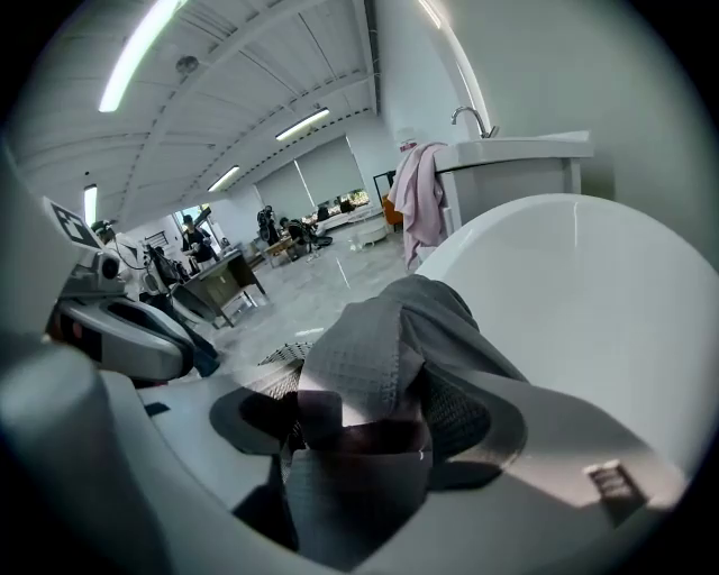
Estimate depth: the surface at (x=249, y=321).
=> 1.83 m
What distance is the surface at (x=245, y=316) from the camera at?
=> 2.02 m
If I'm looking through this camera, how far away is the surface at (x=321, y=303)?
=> 1.58 m
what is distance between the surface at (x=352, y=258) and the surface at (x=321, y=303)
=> 0.98 m
